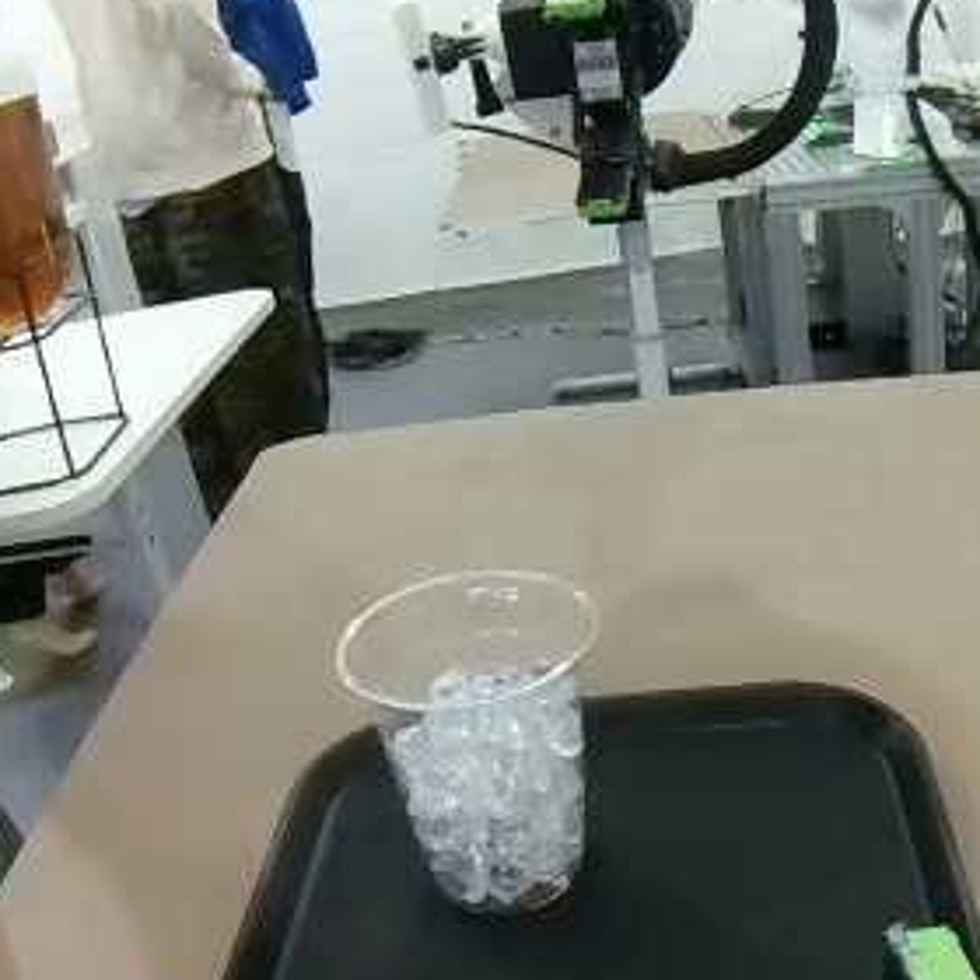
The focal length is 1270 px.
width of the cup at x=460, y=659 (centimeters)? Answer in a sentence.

The estimated width of the cup at x=460, y=659 is 7.2 cm.

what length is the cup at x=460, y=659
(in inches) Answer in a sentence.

The maximum extent of the cup at x=460, y=659 is roughly 4.8 in.

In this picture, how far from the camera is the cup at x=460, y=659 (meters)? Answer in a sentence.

The cup at x=460, y=659 appears at a camera distance of 0.477 m.

